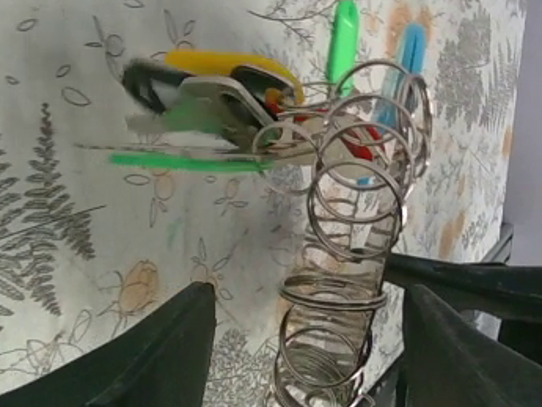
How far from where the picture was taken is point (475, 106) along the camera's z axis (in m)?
0.536

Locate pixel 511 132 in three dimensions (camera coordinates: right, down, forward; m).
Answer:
(0.278, -0.082, 0.689)

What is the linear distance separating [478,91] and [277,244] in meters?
0.337

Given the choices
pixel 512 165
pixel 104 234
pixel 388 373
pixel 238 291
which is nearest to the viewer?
pixel 104 234

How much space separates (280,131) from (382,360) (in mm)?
297

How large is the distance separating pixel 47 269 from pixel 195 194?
2.56 inches

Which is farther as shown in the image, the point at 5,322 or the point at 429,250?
the point at 429,250

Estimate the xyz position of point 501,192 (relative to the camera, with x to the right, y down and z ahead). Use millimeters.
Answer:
(271, -13, 698)

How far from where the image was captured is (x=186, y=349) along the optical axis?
115 mm

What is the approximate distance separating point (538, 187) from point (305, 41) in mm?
580

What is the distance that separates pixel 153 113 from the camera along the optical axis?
202mm

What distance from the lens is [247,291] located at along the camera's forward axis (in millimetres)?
266

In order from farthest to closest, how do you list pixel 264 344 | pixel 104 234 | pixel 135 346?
pixel 264 344 → pixel 104 234 → pixel 135 346

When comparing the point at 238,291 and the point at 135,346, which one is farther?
the point at 238,291

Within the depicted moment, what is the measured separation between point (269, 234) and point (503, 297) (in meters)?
0.118

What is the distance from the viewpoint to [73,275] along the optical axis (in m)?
0.185

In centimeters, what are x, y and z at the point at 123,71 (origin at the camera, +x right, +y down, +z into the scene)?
(-4.4, -4.0, 18.9)

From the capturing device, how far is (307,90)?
283 millimetres

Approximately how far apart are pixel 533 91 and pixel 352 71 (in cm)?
52.4

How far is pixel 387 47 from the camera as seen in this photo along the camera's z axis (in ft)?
1.157

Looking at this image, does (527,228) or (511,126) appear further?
(527,228)

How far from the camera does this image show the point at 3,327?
16.8 centimetres

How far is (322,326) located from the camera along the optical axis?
17.4cm
